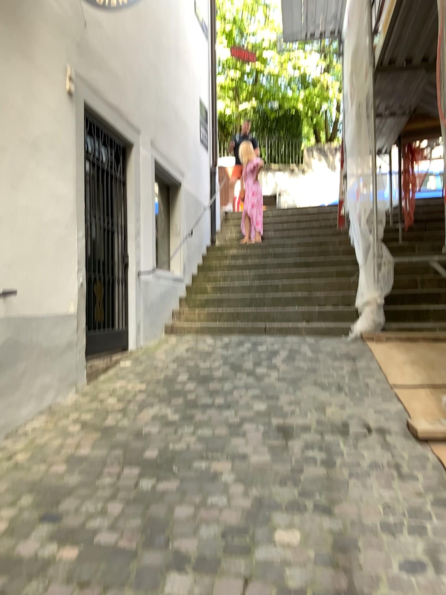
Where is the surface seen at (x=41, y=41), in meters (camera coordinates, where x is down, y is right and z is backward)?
(-1.75, -1.26, -3.42)

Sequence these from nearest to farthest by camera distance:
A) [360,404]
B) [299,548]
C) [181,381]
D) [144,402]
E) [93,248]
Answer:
1. [299,548]
2. [360,404]
3. [144,402]
4. [181,381]
5. [93,248]

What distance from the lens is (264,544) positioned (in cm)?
182

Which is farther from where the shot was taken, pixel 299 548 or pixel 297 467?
pixel 297 467

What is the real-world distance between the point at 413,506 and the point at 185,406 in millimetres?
1680

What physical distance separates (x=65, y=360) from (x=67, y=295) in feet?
1.59

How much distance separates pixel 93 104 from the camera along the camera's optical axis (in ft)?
13.8

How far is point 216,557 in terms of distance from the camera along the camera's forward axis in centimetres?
176

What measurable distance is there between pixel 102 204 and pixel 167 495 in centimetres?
294

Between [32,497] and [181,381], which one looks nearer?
[32,497]

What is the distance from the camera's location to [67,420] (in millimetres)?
3160

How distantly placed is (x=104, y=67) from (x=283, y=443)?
3.54 metres

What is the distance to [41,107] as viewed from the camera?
3393 millimetres

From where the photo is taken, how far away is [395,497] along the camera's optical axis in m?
2.07

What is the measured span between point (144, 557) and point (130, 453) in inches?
34.7

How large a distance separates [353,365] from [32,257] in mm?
2634

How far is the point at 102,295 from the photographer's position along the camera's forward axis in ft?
14.7

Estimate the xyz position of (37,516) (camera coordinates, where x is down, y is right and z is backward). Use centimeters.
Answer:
(93, -79, -208)

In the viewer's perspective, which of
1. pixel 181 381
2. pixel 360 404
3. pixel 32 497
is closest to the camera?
pixel 32 497

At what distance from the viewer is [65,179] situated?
3.70 metres

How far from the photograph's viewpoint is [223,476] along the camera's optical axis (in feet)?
7.62

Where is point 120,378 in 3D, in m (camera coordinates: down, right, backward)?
(0.69, -0.85, -4.10)
